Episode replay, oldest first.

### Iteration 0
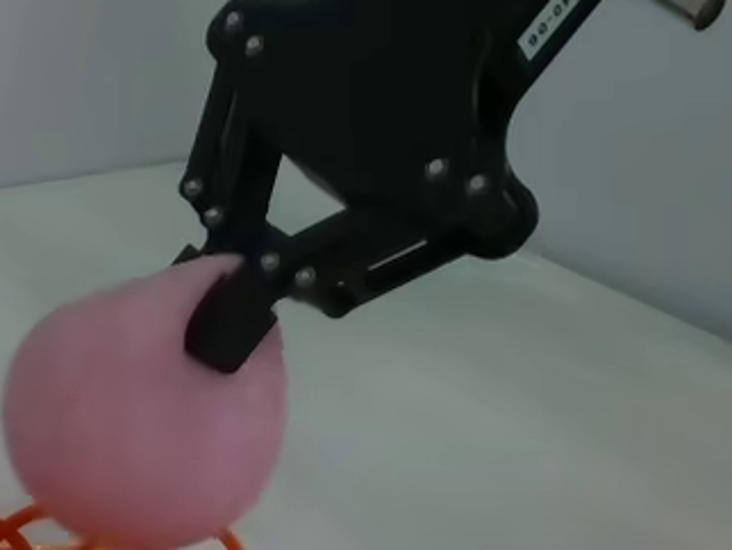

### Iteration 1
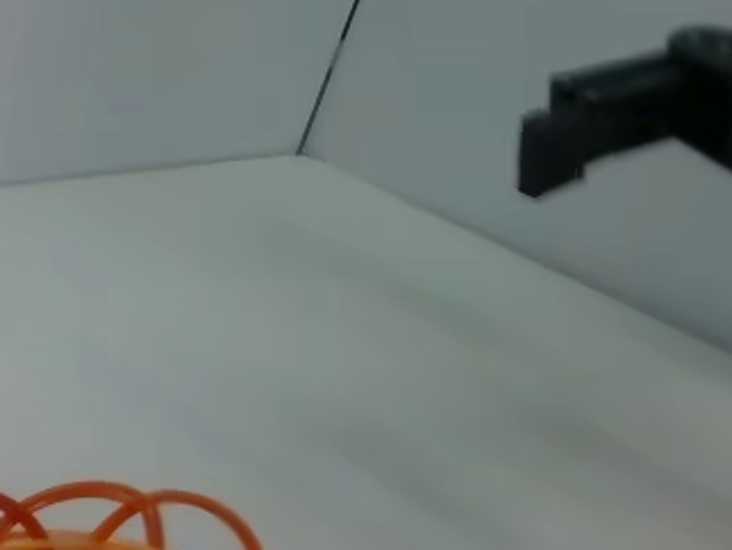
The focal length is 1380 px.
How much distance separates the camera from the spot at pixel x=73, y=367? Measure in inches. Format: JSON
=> {"estimate_in": 20.1}
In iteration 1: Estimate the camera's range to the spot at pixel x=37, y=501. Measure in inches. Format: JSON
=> {"estimate_in": 13.0}
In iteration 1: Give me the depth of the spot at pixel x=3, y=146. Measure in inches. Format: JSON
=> {"estimate_in": 25.2}
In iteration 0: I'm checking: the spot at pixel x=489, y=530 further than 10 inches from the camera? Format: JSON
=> {"estimate": true}
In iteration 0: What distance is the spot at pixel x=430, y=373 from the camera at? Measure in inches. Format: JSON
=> {"estimate_in": 25.4}
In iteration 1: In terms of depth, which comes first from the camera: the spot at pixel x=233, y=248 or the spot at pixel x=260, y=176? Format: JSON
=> {"estimate": "spot at pixel x=233, y=248"}
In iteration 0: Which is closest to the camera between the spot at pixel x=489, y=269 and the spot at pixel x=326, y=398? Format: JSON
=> {"estimate": "spot at pixel x=326, y=398"}
